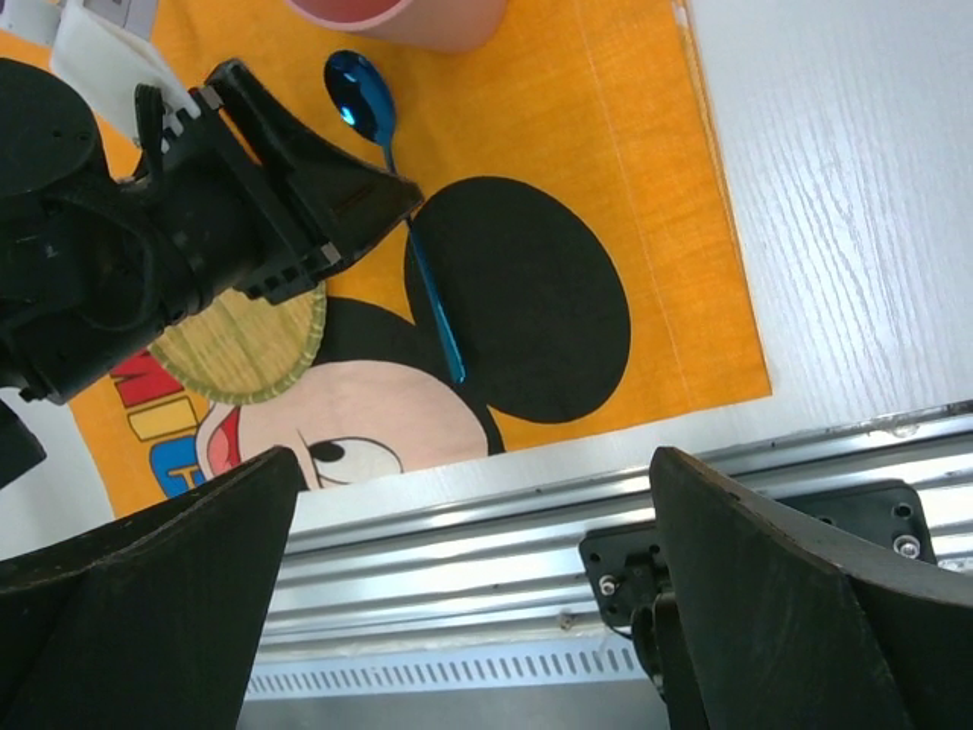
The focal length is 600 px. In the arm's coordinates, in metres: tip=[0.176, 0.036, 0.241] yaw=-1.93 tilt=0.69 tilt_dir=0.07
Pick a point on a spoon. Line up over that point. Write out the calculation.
Spoon: at (359, 92)
Going straight down, the gripper lands at: (601, 313)
Gap right in the image ≈ -0.145 m
Gap up in the image ≈ 0.128 m
Image right, in the arm's axes = (cos(yaw), sin(yaw)) = (cos(-1.93), sin(-1.93)) = (-0.352, -0.936)
Image up, in the arm's axes = (-sin(yaw), cos(yaw)) = (0.936, -0.352)
Move = gap right · image right + gap up · image up = -0.145 · (-0.352, -0.936) + 0.128 · (0.936, -0.352) = (0.171, 0.091) m
Target = tip + move = (0.176, 0.036) + (0.171, 0.091) = (0.347, 0.127) m
Length of the move = √(0.171² + 0.091²) = 0.194 m
Lined up before the move (within 0.02 m)? 0.194 ≥ 0.02, so no
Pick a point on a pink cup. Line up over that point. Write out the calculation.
Pink cup: at (453, 26)
Going straight down, the gripper lands at: (601, 313)
Gap right in the image ≈ -0.070 m
Gap up in the image ≈ 0.147 m
Image right, in the arm's axes = (cos(yaw), sin(yaw)) = (cos(-1.93), sin(-1.93)) = (-0.352, -0.936)
Image up, in the arm's axes = (-sin(yaw), cos(yaw)) = (0.936, -0.352)
Move = gap right · image right + gap up · image up = -0.070 · (-0.352, -0.936) + 0.147 · (0.936, -0.352) = (0.162, 0.014) m
Target = tip + move = (0.176, 0.036) + (0.162, 0.014) = (0.338, 0.050) m
Length of the move = √(0.162² + 0.014²) = 0.163 m
Lined up before the move (within 0.02 m)? 0.163 ≥ 0.02, so no
